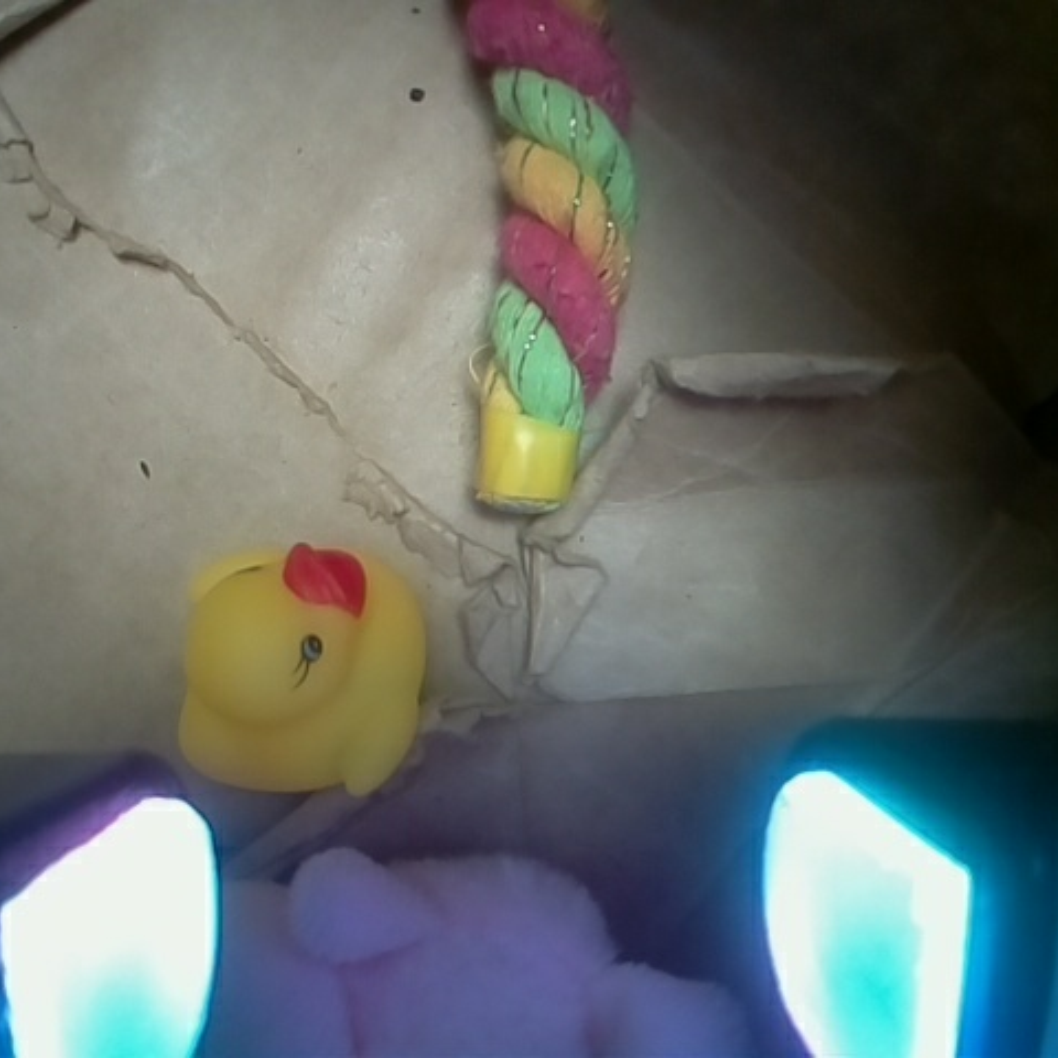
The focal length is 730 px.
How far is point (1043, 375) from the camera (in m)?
0.100
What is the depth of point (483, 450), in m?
0.098
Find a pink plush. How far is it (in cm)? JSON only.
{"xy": [483, 953], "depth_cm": 8.0}
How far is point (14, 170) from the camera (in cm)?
10.2
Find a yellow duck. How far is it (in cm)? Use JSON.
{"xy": [303, 662], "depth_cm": 8.1}
